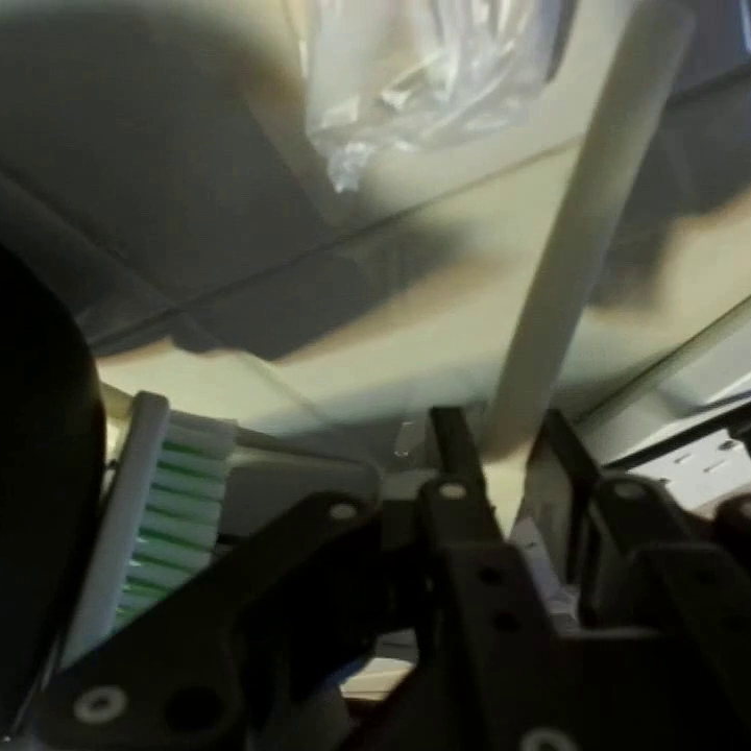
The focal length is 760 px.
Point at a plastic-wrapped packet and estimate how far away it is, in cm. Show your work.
Location: (426, 69)
Edges: (307, 95), (537, 95)
Size in pixels = 537 - 307 = 230 px
Real size ~ 4.7 cm
Distance from the camera = focal length * real size / size in pixels = 760 * 4.7 / 230 = 15.5 cm
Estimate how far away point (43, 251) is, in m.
0.197
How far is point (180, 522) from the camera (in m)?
0.192
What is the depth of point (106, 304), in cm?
21.5
